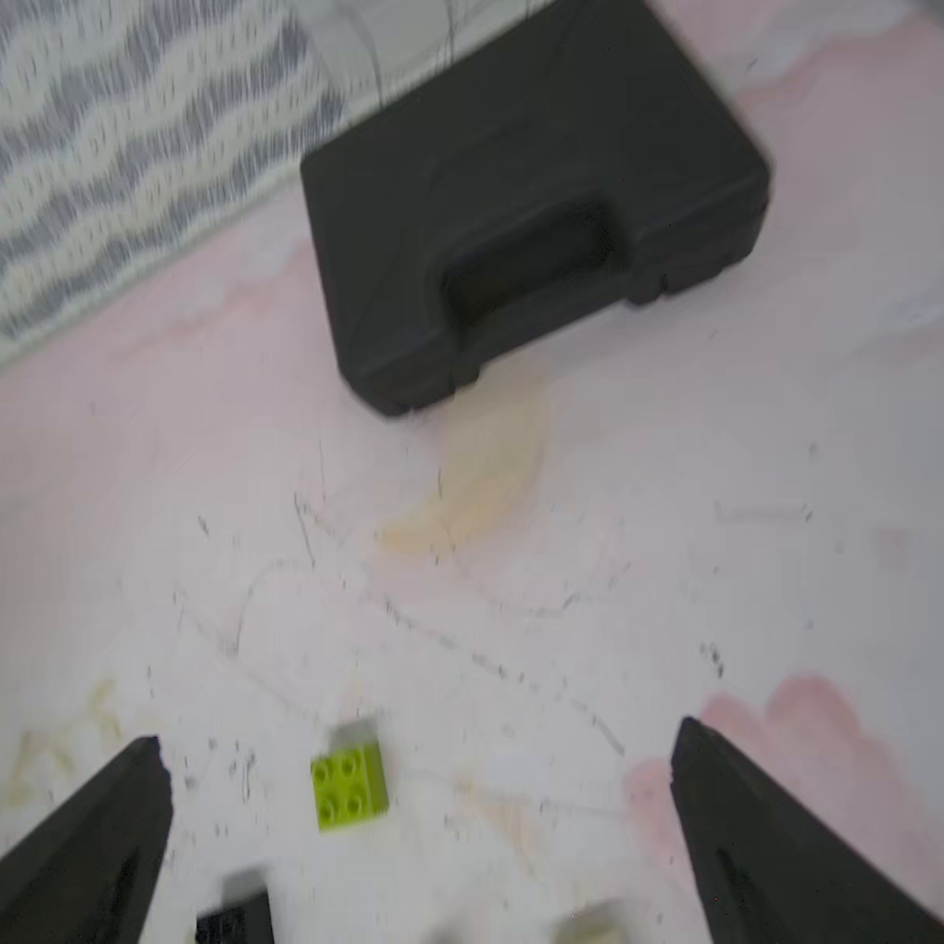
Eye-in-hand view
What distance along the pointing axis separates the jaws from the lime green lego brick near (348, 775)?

Still 0.114 meters.

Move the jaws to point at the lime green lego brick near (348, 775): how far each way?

Shift 0.036 meters to the left and 0.165 meters down.

